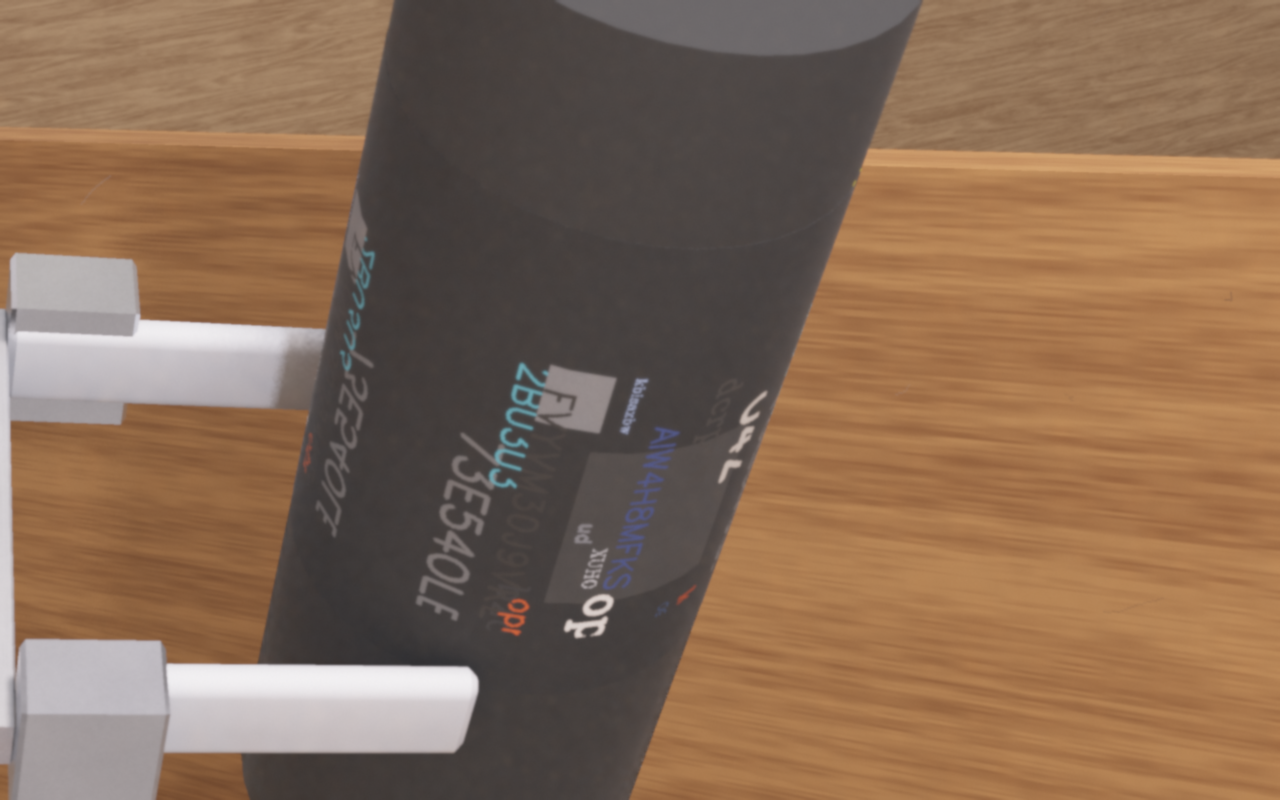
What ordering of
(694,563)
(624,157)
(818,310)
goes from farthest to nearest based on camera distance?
(818,310) → (694,563) → (624,157)

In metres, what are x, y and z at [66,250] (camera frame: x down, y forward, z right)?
(-0.055, 0.958, -0.213)

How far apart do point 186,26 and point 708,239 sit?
2.17 m

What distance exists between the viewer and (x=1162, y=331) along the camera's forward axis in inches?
27.71

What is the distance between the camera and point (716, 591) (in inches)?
32.46

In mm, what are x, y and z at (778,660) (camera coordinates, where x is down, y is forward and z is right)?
(83, 818, 44)

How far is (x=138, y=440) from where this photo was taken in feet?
3.17

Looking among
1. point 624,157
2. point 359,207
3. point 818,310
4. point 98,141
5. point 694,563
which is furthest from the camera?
point 98,141

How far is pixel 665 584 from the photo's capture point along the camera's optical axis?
1.637ft

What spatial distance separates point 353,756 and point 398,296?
116 mm

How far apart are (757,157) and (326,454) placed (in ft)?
0.39

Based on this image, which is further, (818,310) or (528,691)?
(818,310)

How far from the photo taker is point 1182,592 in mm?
725

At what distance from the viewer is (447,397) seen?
0.46 m

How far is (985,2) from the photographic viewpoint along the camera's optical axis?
2918 millimetres

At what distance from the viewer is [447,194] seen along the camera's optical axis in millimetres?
437

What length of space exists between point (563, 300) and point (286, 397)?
0.14m

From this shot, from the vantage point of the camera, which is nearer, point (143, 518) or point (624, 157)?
point (624, 157)

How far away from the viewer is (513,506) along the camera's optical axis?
0.47 metres

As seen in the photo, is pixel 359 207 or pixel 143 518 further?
pixel 143 518

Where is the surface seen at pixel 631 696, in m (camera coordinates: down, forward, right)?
(0.060, 0.523, -0.002)

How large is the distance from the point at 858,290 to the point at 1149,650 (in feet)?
0.44

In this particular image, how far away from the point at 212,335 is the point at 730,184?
0.531 ft
